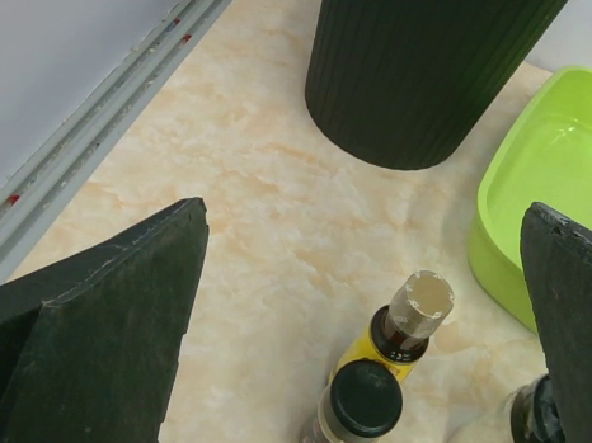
Query: Splitting the image down the middle and listing items per half, on which half's list, left or right, does the yellow-capped sauce bottle at (391, 342) not appear?
Result: Left.
Query: With y measured downward from the top of the image, whose center has the higher y number, the yellow-capped sauce bottle at (391, 342) or the black-lidded jar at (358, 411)?
Result: The black-lidded jar.
